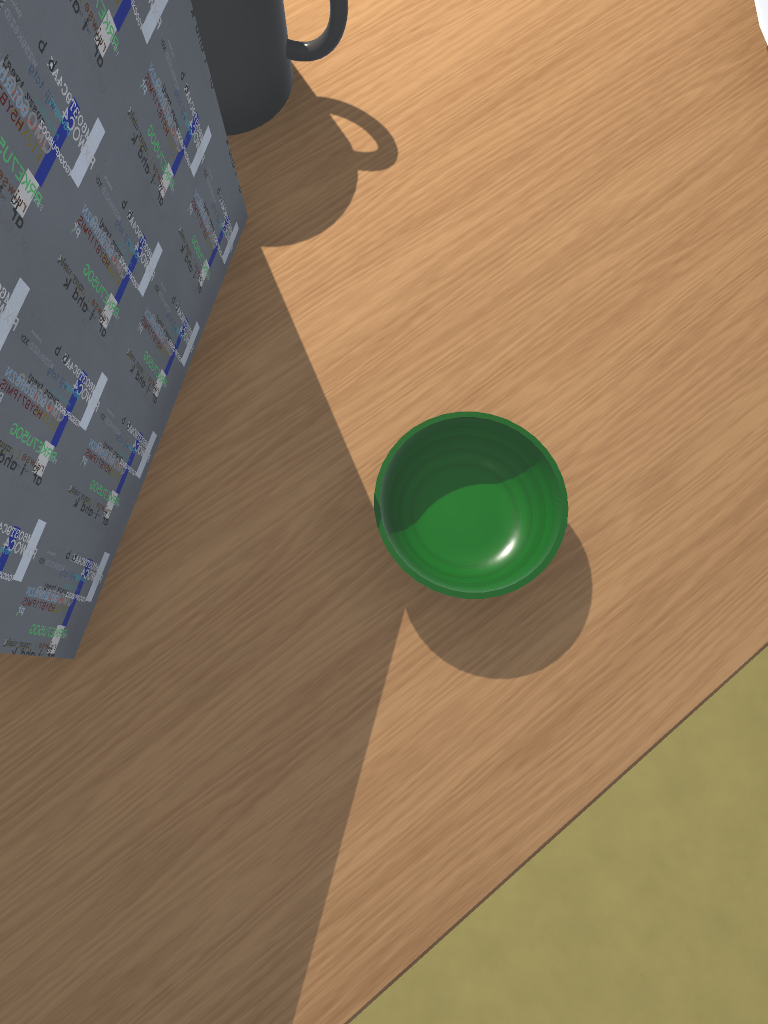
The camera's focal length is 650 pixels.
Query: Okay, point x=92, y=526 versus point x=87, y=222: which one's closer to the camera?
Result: point x=87, y=222
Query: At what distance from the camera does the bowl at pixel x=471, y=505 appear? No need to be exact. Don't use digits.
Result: thirty-four centimetres
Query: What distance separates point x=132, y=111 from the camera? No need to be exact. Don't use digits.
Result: twenty-four centimetres
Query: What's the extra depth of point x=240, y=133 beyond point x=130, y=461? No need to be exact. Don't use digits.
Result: eight centimetres
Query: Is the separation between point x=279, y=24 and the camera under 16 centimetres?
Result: no
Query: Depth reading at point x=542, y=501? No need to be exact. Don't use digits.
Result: thirty-three centimetres
